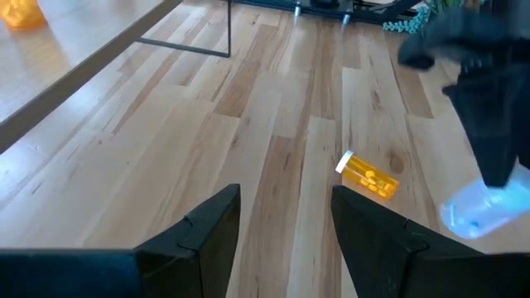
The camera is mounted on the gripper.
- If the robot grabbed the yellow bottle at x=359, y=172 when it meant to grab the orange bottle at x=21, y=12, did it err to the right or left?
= right
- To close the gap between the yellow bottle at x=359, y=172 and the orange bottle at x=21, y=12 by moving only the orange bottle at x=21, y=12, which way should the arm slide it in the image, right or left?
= right
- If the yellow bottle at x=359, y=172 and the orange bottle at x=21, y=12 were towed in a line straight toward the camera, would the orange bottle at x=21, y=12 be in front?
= yes
